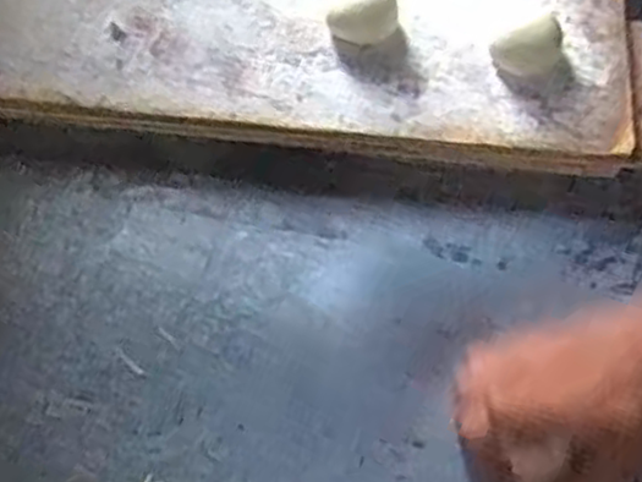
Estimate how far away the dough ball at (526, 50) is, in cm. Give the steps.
Edges: (489, 48), (562, 47)
Physical size ≈ 4.3 cm
Size in pixels = √((562 - 489)² + (48 - 47)²) = 73 px
Focal length ≈ 860 px
Depth = focal length · physical size / size in pixels = 860 · 4.3 / 73 = 50.7 cm
